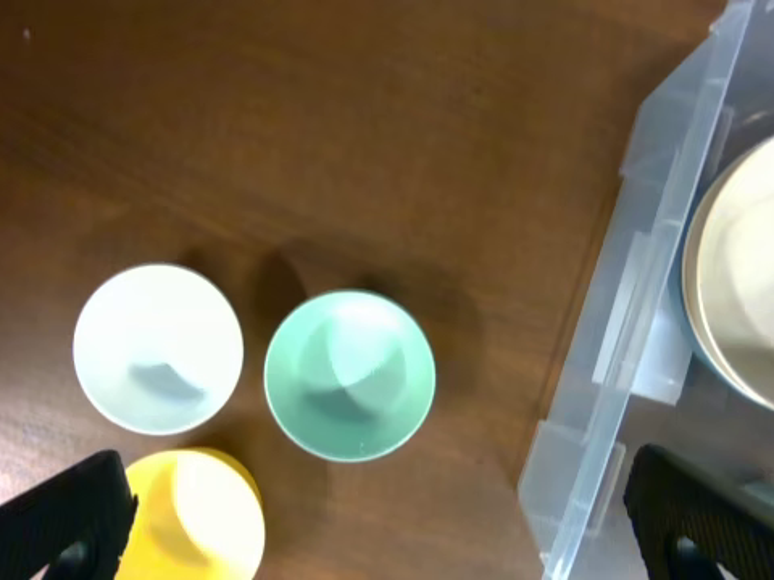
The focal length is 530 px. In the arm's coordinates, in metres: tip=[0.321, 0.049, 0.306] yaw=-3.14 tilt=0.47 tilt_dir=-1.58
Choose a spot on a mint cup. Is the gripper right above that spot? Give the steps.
Mint cup: pixel (349, 360)
Spot straight below the gripper: (380, 341)
Gap right in the picture ≈ -0.025 m
Gap up in the picture ≈ -0.015 m
Picture right, in the arm's axes = (cos(yaw), sin(yaw)) = (cos(-3.14), sin(-3.14)) = (-1.000, -0.002)
Picture up, in the arm's axes = (-sin(yaw), cos(yaw)) = (0.002, -1.000)
Move = gap right · picture right + gap up · picture up = -0.025 · (-1.000, -0.002) + (-0.015) · (0.002, -1.000) = (0.025, 0.015) m
Goal = tip + move = (0.321, 0.049) + (0.025, 0.015) = (0.346, 0.064) m
Distance to move = √(0.025² + 0.015²) = 0.029 m
Lined up (within 0.02 m)? 0.029 ≥ 0.02, so no
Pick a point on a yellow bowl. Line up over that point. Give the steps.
Yellow bowl: pixel (199, 524)
Spot straight below the gripper: (380, 341)
Gap right in the picture ≈ -0.142 m
Gap up in the picture ≈ -0.147 m
Picture right, in the arm's axes = (cos(yaw), sin(yaw)) = (cos(-3.14), sin(-3.14)) = (-1.000, -0.002)
Picture up, in the arm's axes = (-sin(yaw), cos(yaw)) = (0.002, -1.000)
Move = gap right · picture right + gap up · picture up = -0.142 · (-1.000, -0.002) + (-0.147) · (0.002, -1.000) = (0.142, 0.147) m
Goal = tip + move = (0.321, 0.049) + (0.142, 0.147) = (0.463, 0.196) m
Distance to move = √(0.142² + 0.147²) = 0.204 m
Lined up to begin with (within 0.02 m)? 0.204 ≥ 0.02, so no
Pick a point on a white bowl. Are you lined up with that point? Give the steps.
White bowl: pixel (160, 343)
Spot straight below the gripper: (380, 341)
Gap right in the picture ≈ -0.173 m
Gap up in the picture ≈ -0.004 m
Picture right, in the arm's axes = (cos(yaw), sin(yaw)) = (cos(-3.14), sin(-3.14)) = (-1.000, -0.002)
Picture up, in the arm's axes = (-sin(yaw), cos(yaw)) = (0.002, -1.000)
Move = gap right · picture right + gap up · picture up = -0.173 · (-1.000, -0.002) + (-0.004) · (0.002, -1.000) = (0.173, 0.004) m
Goal = tip + move = (0.321, 0.049) + (0.173, 0.004) = (0.494, 0.053) m
Distance to move = √(0.173² + 0.004²) = 0.173 m
Lined up (within 0.02 m)? 0.173 ≥ 0.02, so no
